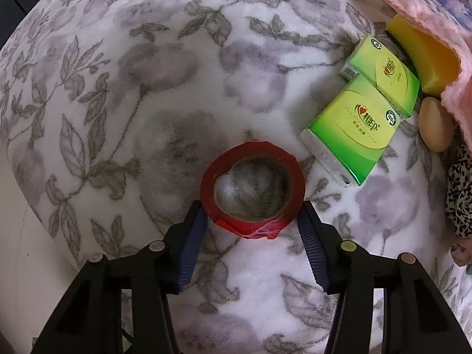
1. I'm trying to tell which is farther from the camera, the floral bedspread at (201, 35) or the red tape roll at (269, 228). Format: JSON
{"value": "floral bedspread"}
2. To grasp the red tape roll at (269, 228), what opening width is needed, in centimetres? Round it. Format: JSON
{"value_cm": 5}
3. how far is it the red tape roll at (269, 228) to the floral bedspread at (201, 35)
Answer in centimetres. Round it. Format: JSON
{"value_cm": 15}
